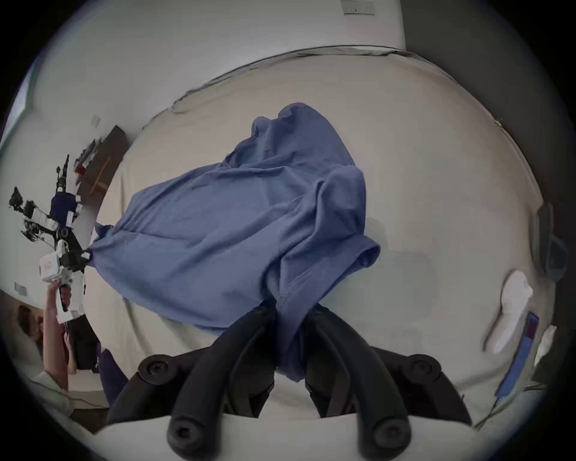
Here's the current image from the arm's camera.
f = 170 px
Q: How far away from the viewer does pixel 393,328 sit? A rough figure will do.
A: 6 inches.
Q: Does the camera see pixel 304,117 from a shorter distance than pixel 408,208?
A: Nope.
Q: Please tell me the depth of pixel 406,194 as seen from the camera. A rough figure will do.
A: 8 inches.
Q: Farther one, pixel 292,99 or pixel 431,261?
A: Pixel 292,99.
Q: Pixel 378,149 — depth? A rough figure will do.
A: 9 inches.
Q: Quick check: how far is pixel 431,261 from pixel 408,208? A rough figure will do.
A: 3 inches.
